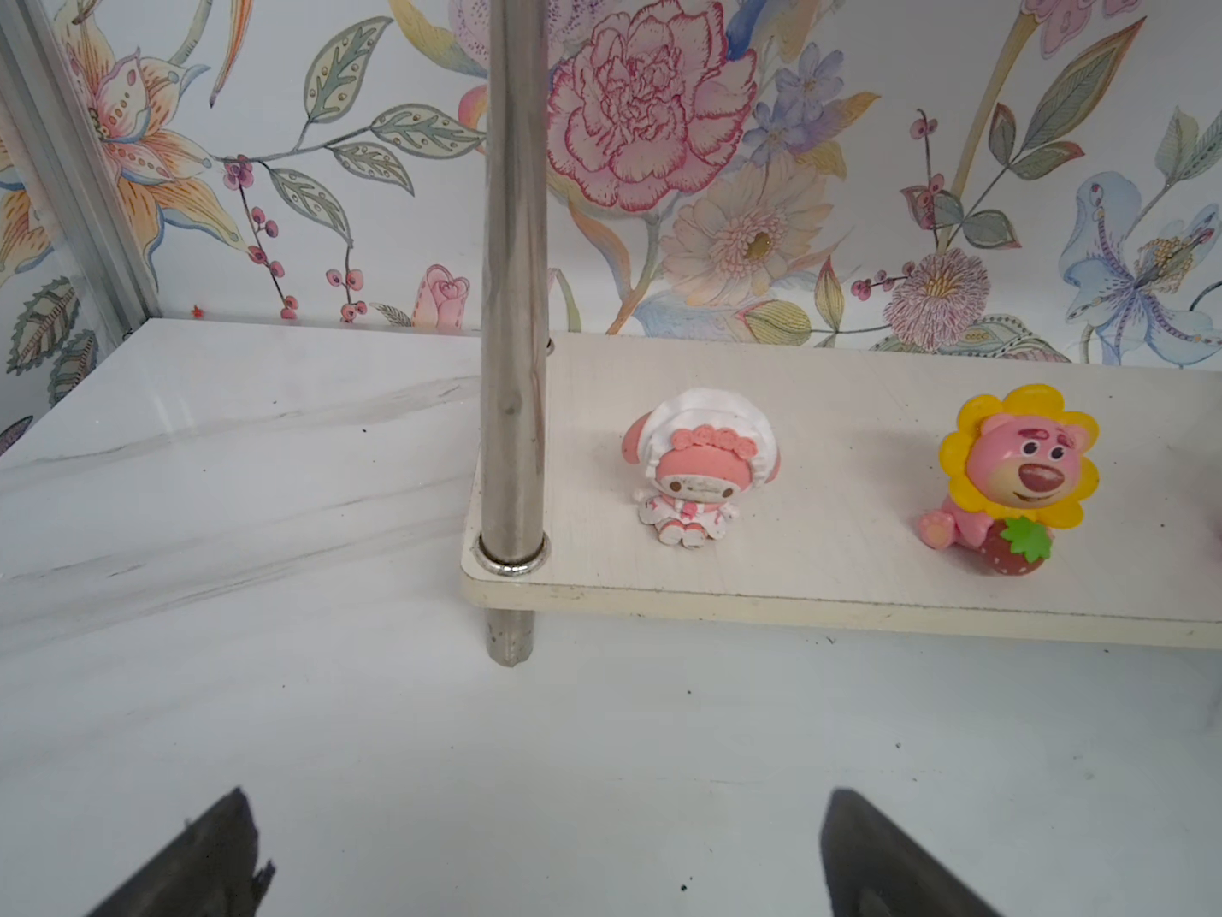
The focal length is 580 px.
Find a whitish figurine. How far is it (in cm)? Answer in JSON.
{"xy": [706, 443], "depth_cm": 20.8}
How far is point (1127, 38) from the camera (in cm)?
41.1
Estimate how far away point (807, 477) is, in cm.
27.6
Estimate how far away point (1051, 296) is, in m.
0.526
